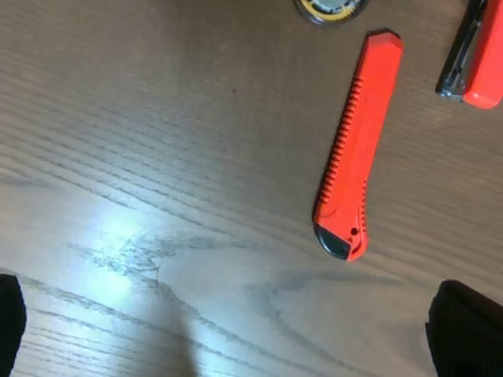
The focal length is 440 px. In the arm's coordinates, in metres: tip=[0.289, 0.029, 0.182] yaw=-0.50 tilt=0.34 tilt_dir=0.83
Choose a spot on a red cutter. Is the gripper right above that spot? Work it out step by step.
Red cutter: pixel (339, 212)
Spot straight below the gripper: (197, 160)
Error right in the picture ≈ 0.091 m
Error up in the picture ≈ -0.031 m
Picture right, in the arm's axes = (cos(yaw), sin(yaw)) = (cos(-0.50), sin(-0.50)) = (0.878, -0.479)
Picture up, in the arm's axes = (-sin(yaw), cos(yaw)) = (0.479, 0.878)
Move = error right · picture right + error up · picture up = 0.091 · (0.878, -0.479) + (-0.031) · (0.479, 0.878) = (0.065, -0.071) m
Goal = tip + move = (0.289, 0.029) + (0.065, -0.071) = (0.354, -0.042) m
Distance to move = √(0.065² + (-0.071)²) = 0.096 m
Lined up (within 0.02 m)? 0.096 ≥ 0.02, so no
